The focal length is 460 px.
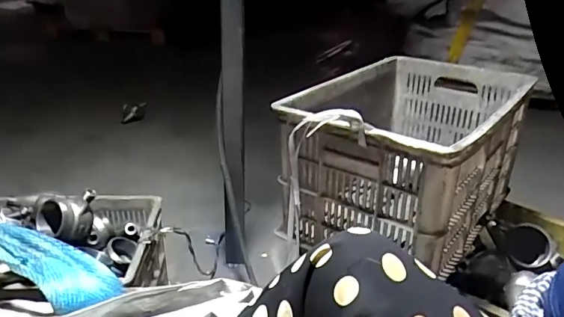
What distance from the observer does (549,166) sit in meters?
1.772

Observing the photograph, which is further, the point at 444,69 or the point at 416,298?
the point at 444,69

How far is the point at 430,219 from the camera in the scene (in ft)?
2.184

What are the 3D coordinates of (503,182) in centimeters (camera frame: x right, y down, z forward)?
(46.3, 5.1, 96.4)

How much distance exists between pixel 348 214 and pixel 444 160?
0.196 metres

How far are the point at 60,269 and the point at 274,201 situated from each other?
0.990m

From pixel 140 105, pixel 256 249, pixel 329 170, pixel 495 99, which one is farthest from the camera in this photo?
pixel 140 105

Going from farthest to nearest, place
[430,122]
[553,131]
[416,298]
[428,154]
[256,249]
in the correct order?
[553,131] → [256,249] → [430,122] → [428,154] → [416,298]

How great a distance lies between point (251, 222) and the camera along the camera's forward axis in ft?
4.898

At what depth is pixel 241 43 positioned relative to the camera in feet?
3.393

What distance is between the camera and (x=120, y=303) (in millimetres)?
676

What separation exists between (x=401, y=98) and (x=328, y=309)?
2.541 ft

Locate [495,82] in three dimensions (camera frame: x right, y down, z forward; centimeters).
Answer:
(44.9, -15.9, 96.6)

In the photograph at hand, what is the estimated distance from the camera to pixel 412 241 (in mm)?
690

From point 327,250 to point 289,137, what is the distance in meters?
0.340

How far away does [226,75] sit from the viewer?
1037 mm

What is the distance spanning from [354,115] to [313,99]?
18.9 centimetres

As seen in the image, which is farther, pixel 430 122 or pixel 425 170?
pixel 430 122

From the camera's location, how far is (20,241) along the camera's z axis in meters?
0.671

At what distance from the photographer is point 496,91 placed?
0.969 meters

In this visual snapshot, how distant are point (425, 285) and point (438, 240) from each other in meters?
0.277

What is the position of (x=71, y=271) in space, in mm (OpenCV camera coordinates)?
(-297, 159, 648)

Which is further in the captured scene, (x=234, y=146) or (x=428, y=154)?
(x=234, y=146)
